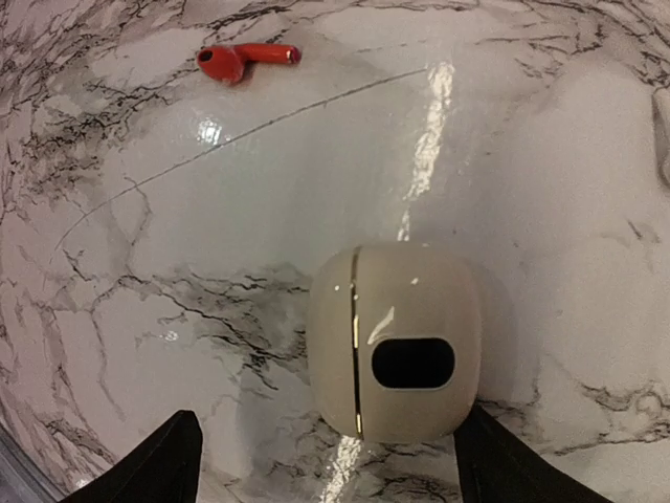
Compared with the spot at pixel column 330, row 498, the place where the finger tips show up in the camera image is higher.
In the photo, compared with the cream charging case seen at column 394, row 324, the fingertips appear lower.
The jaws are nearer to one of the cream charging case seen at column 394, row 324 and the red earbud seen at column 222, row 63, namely the cream charging case.
